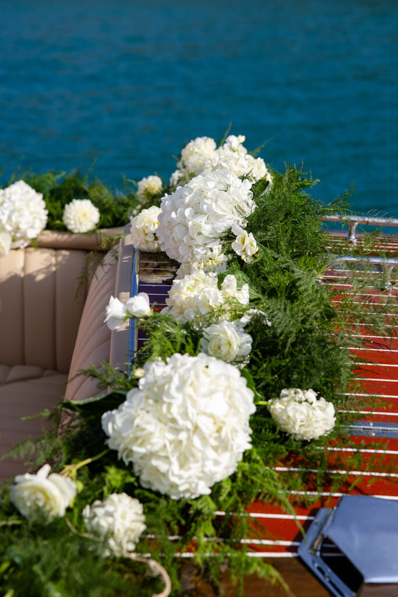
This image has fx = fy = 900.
Determine whether the white rose bud seen at (42, 494) is narrower than 9.5 cm.
yes

Along the viewing direction, how far away is the white rose bud seen at (42, 494) (centimeters)?
Roughly 102.2 cm.

